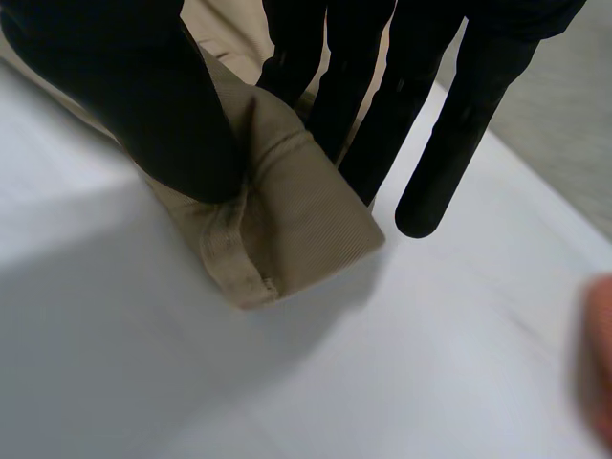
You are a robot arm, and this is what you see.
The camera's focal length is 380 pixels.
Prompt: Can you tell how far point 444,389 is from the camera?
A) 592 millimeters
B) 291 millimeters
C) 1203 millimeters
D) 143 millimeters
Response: D

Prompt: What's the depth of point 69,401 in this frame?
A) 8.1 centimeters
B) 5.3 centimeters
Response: A

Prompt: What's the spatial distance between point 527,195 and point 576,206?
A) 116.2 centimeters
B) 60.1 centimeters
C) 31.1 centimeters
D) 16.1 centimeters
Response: D

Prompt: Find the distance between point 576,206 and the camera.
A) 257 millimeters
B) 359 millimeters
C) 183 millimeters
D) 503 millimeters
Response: D

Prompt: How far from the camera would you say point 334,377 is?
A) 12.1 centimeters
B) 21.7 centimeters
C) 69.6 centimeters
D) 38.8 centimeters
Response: A

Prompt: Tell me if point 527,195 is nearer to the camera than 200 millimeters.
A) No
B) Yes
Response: A

